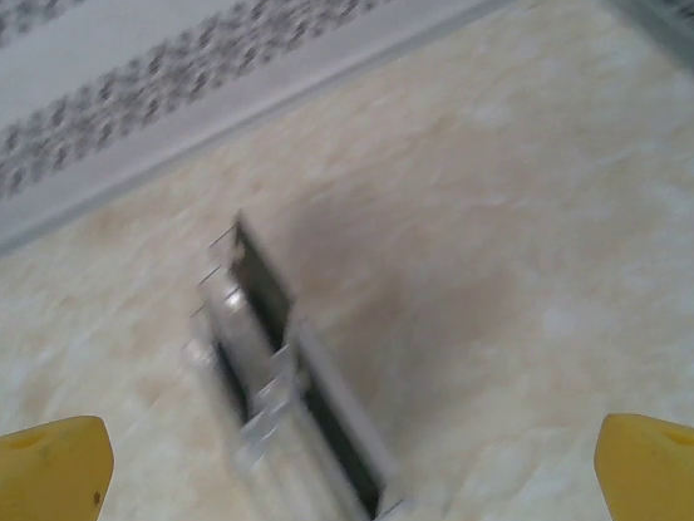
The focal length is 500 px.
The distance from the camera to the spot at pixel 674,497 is 72 millimetres.
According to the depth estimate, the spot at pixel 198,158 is 542 millimetres from the camera.
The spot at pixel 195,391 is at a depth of 394 millimetres.
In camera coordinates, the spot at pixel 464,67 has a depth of 472 millimetres.
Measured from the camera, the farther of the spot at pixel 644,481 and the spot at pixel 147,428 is the spot at pixel 147,428.
